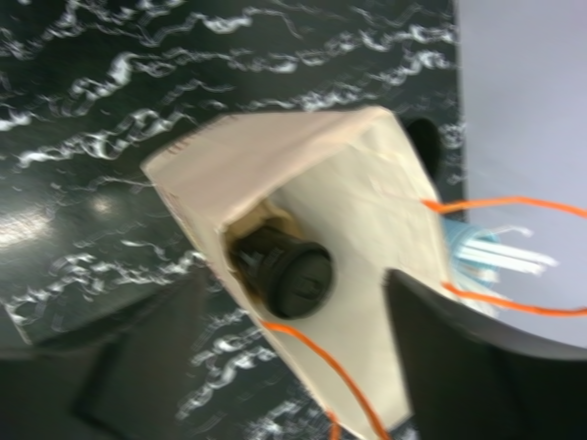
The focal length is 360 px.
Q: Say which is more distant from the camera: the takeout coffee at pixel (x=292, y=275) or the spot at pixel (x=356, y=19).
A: the spot at pixel (x=356, y=19)
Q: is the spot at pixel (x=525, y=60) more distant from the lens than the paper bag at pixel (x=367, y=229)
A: yep
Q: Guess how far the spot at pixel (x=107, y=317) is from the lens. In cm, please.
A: approximately 8.8 cm
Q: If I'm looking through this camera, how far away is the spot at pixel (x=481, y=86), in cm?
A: approximately 59.0 cm
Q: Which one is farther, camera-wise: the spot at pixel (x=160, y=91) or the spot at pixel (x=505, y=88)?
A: the spot at pixel (x=505, y=88)
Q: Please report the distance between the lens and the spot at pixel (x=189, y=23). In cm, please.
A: approximately 37.5 cm
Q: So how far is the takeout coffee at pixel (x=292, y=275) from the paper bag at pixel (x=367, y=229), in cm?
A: approximately 8.9 cm
